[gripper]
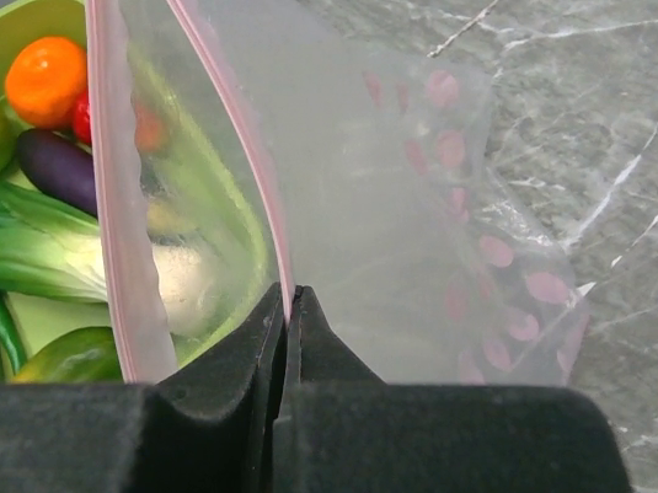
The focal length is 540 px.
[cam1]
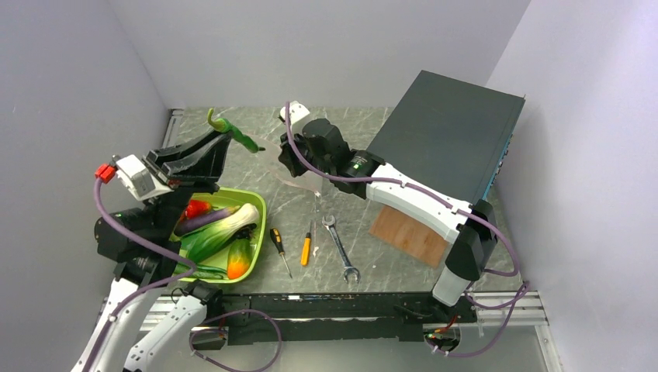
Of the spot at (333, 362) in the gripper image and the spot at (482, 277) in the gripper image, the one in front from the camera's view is the spot at (333, 362) in the gripper image.
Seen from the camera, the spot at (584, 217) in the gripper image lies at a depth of 41.8 centimeters.
